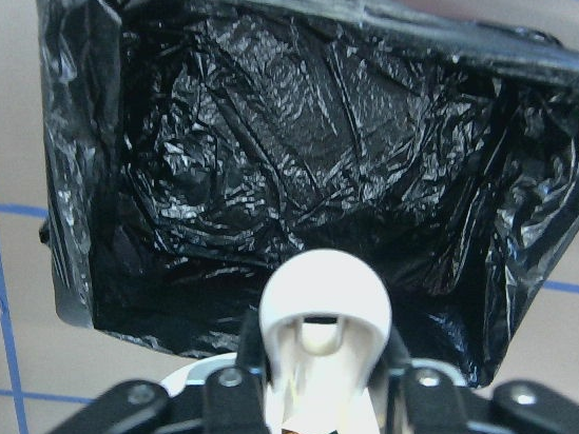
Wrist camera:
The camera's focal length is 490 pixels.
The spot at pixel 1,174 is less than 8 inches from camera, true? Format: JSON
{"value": false}

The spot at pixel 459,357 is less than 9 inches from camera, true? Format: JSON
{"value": false}

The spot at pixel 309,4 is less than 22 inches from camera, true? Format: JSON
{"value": true}

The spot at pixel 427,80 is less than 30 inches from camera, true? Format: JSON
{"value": true}

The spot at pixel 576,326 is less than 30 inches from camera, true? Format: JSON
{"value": true}

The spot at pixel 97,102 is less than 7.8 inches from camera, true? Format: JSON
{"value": false}

